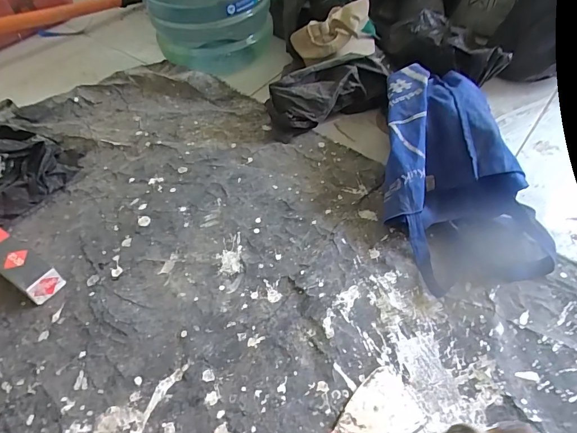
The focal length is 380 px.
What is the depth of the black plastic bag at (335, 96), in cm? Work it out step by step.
Edges: (269, 114), (391, 68)
Real span ≈ 24.4 cm
Span in the image = √((391 − 269)² + (114 − 68)²) = 130 px
Depth = focal length × real span / span in the image = 380 × 24.4 / 130 = 71.3 cm
